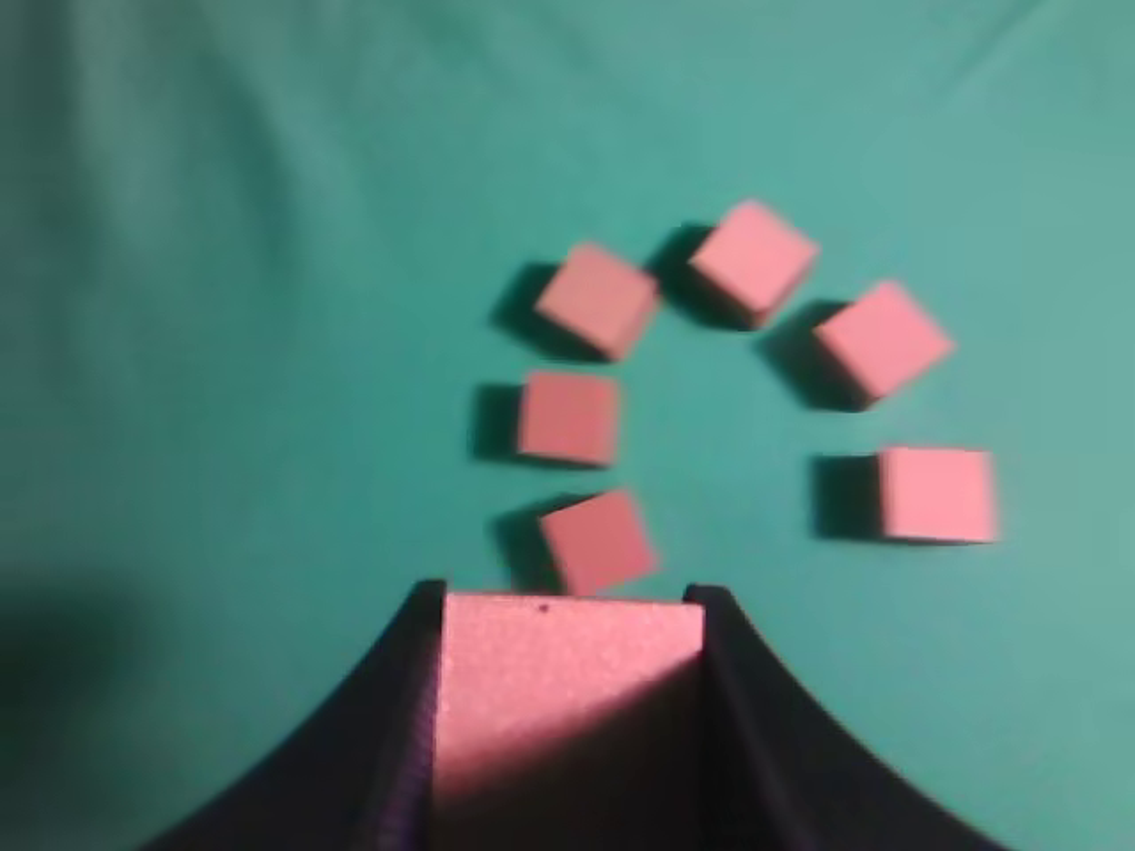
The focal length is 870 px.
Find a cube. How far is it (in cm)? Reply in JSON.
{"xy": [600, 300], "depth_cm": 32.6}
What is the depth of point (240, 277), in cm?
36.7
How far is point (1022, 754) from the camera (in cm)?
29.5
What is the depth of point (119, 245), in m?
0.38
